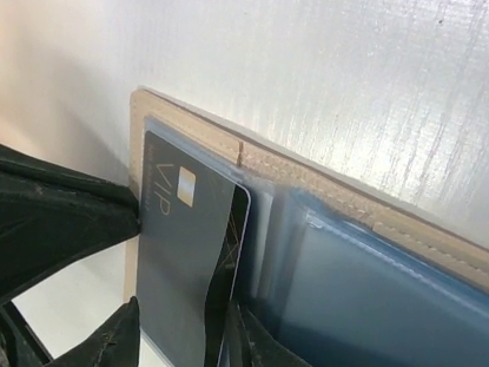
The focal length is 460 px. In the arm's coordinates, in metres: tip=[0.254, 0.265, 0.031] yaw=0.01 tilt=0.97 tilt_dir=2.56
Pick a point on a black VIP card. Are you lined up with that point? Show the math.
Black VIP card: at (195, 209)
Where the gripper would land if lowered vertically: (206, 304)
Offset right in the image ≈ -0.006 m
Offset up in the image ≈ 0.031 m
Image right, in the arm's axes = (cos(yaw), sin(yaw)) = (cos(0.01), sin(0.01)) = (1.000, 0.010)
Image up, in the arm's axes = (-sin(yaw), cos(yaw)) = (-0.010, 1.000)
Move = offset right × image right + offset up × image up = -0.006 × (1.000, 0.010) + 0.031 × (-0.010, 1.000) = (-0.006, 0.031) m
Goal = tip + move = (0.254, 0.265) + (-0.006, 0.031) = (0.248, 0.296) m
Distance to move = √((-0.006)² + 0.031²) = 0.032 m
Lined up (within 0.02 m)? 0.032 ≥ 0.02, so no
